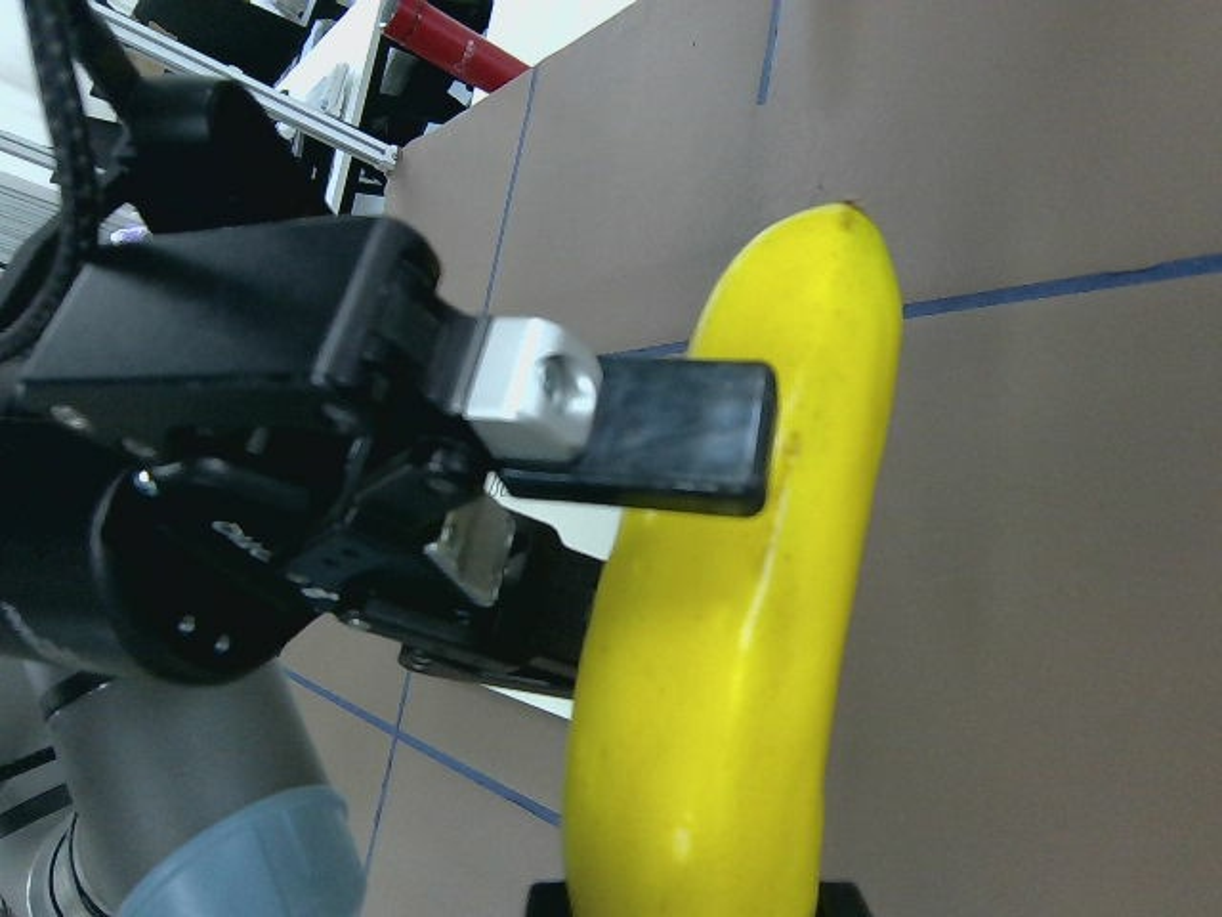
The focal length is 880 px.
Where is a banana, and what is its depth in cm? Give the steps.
Pixel: (715, 644)
Opposite edges: (617, 546), (853, 581)
Size in pixels = √((853 − 617)² + (581 − 546)²) = 239 px
True size ≈ 3.9 cm
Depth = focal length × true size / size in pixels = 880 × 3.9 / 239 = 14.4 cm
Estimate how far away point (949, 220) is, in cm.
56.2
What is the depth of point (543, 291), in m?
0.935
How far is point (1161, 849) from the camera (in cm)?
39.4
